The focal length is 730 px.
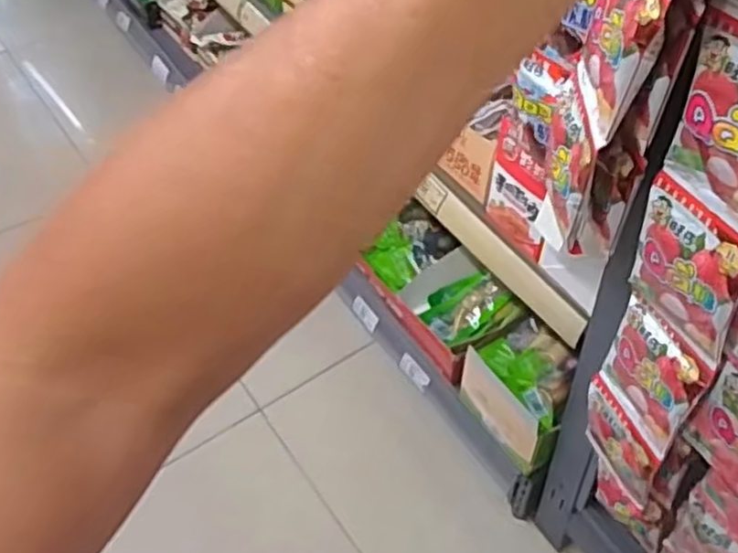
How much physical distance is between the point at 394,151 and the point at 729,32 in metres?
0.258

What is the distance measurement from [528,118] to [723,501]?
354 millimetres

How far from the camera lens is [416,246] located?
1.112 m

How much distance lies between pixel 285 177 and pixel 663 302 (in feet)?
1.166

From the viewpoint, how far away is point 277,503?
42.20 inches

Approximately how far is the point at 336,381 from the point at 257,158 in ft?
3.172

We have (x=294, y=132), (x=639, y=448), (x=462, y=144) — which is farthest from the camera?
(x=462, y=144)

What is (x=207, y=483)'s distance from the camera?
107.0 centimetres

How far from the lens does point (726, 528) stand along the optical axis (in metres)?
0.593

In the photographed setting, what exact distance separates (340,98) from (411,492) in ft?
3.069

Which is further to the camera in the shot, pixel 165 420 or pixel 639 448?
pixel 639 448

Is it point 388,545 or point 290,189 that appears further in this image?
point 388,545

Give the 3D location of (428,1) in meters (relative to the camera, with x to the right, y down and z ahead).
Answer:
(0.018, -0.081, 0.208)

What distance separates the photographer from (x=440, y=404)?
3.394ft

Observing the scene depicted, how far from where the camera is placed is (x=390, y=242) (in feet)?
3.642

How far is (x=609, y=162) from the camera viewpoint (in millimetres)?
488

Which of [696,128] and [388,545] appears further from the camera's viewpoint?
[388,545]

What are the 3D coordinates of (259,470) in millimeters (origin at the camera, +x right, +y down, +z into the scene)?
(-145, 267, 1088)

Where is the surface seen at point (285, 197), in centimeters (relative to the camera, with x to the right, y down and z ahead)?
(-2.3, -2.4, 21.8)

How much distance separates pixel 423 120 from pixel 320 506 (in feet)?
3.051

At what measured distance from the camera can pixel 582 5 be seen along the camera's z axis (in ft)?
1.548

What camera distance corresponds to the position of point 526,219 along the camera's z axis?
77.7 centimetres

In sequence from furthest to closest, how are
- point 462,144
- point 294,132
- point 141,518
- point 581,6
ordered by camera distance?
point 141,518 → point 462,144 → point 581,6 → point 294,132
